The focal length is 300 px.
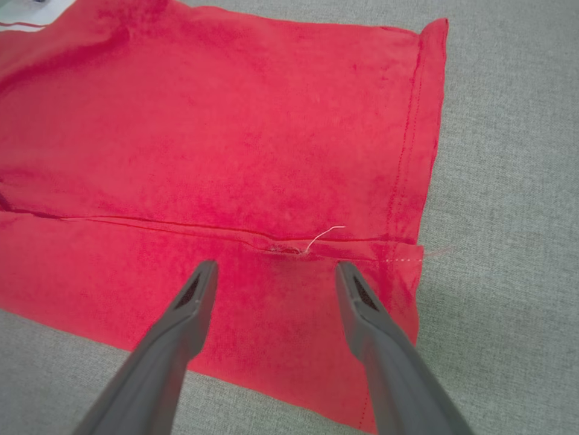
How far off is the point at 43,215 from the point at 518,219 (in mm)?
304

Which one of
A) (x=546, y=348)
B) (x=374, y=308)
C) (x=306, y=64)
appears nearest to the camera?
(x=374, y=308)

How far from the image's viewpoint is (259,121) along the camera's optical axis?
0.20 meters

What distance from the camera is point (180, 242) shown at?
17.5cm

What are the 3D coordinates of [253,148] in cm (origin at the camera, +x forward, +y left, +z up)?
(19.4, 2.4, 4.6)

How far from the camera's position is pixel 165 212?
0.18 meters

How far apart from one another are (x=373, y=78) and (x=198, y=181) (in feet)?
0.46

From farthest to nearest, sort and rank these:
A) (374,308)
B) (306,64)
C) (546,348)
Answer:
1. (306,64)
2. (546,348)
3. (374,308)

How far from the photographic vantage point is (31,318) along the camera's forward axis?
176mm

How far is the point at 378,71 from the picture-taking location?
210 millimetres

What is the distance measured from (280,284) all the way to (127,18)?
242mm

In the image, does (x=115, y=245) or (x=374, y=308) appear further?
(x=115, y=245)

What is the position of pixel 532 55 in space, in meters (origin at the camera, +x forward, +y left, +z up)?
(0.212, -0.175, 0.116)

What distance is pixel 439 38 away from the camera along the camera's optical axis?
0.21 m

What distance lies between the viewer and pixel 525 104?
19.7 cm

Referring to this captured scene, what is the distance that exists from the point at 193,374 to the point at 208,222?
0.09 m

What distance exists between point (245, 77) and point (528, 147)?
7.54 inches

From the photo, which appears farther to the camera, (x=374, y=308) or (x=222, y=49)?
(x=222, y=49)

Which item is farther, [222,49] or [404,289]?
[222,49]

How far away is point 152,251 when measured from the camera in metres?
0.17

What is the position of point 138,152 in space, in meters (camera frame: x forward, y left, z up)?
(0.199, 0.106, 0.046)

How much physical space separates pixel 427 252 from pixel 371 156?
2.60 inches

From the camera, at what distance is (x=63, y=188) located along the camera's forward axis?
195 millimetres
